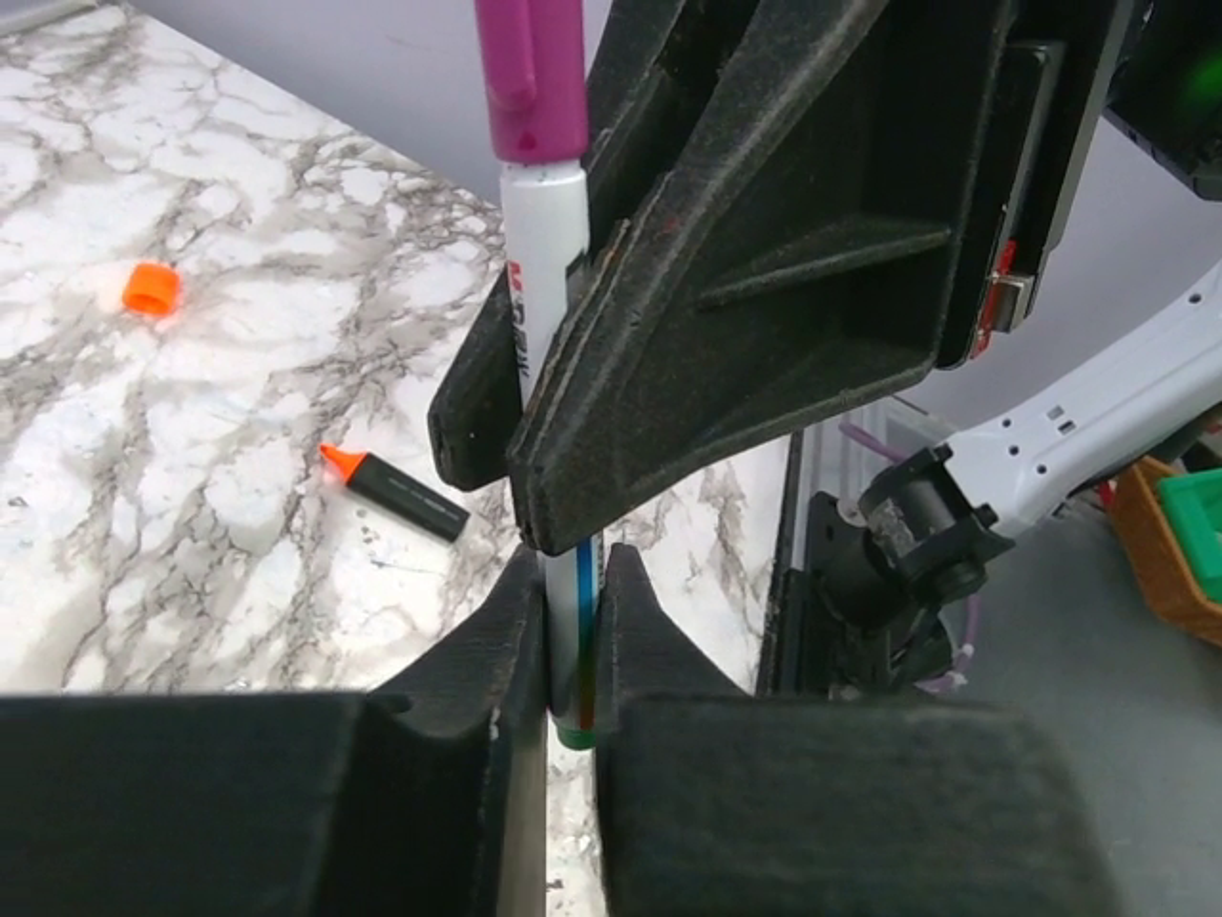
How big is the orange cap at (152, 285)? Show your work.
Real size ~ 3.3 cm
Opposite edges: (145, 312), (159, 264)
Size in pixels = sqrt((159 - 145)**2 + (312 - 264)**2) = 50 px
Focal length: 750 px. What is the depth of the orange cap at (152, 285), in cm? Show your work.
Distance = focal length * real size / size in pixels = 750 * 3.3 / 50 = 49.5 cm
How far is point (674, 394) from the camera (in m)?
0.10
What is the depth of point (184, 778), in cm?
3.1
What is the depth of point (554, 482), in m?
0.09
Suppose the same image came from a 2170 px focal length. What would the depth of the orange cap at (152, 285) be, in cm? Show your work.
Distance = focal length * real size / size in pixels = 2170 * 3.3 / 50 = 143.2 cm
